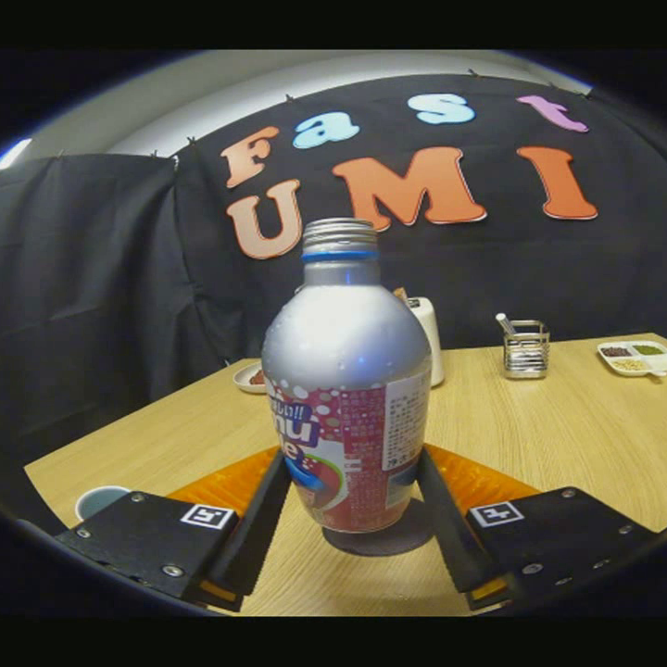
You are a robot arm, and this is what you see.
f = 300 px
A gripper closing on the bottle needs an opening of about 2.5 inches.
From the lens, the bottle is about 3.8 inches away.
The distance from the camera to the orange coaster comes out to 7.5 inches.
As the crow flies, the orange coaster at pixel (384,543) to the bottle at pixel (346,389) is 8.0 inches.
